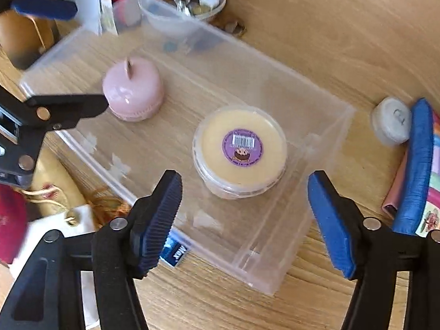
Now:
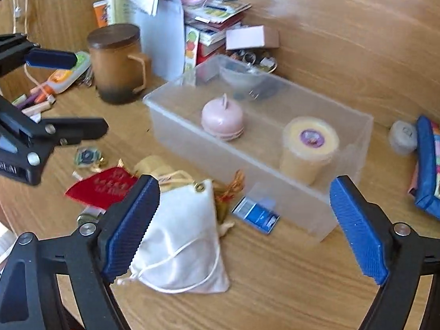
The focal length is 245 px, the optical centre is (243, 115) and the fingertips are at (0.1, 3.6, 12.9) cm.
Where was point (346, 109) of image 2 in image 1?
[314, 88]
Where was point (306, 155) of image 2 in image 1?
[226, 179]
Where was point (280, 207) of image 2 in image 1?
[194, 233]
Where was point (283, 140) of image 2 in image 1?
[196, 146]
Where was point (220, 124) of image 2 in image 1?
[124, 101]
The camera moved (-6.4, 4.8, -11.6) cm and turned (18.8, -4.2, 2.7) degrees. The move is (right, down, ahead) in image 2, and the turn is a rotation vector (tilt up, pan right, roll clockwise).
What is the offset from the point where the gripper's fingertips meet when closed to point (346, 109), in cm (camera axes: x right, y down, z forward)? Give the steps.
In image 1: (314, 88)
Lens distortion: small
Corrected for the turn = (314, 88) rotated by (-18.8, 4.2, -2.7) degrees = (336, 166)
Shift in y = 166 - 109 = 57 px
Pixels from centre = 166 - 115 = 51 px
Depth = (focal length * move down - pixels from centre * move ahead) / shift = (245 * 4.8 - 51 * (-11.6)) / 57 = (1176 - (-591.6)) / 57 = 1767.6 / 57 = 31.0 cm
Right of the camera ≈ 14.0 cm
Down from the camera ≈ -0.8 cm
Offset = (right, down, depth) - fingertips = (14.0, -0.8, 31.0) - (0.1, 3.6, 12.9) = (13.9, -4.4, 18.1) cm
Between the fingers? no
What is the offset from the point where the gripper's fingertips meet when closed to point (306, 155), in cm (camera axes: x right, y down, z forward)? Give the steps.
In image 1: (226, 179)
Lens distortion: small
Corrected for the turn = (226, 179) rotated by (-18.8, 4.2, -2.7) degrees = (249, 277)
Shift in y = 277 - 155 = 122 px
Pixels from centre = 277 - 115 = 162 px
Depth = (focal length * move down - pixels from centre * move ahead) / shift = (245 * 4.8 - 162 * (-11.6)) / 122 = (1176 - (-1879.2)) / 122 = 3055.2 / 122 = 25.0 cm
Right of the camera ≈ 6.7 cm
Down from the camera ≈ 4.2 cm
Offset = (right, down, depth) - fingertips = (6.7, 4.2, 25.0) - (0.1, 3.6, 12.9) = (6.6, 0.6, 12.1) cm
Between the fingers? no
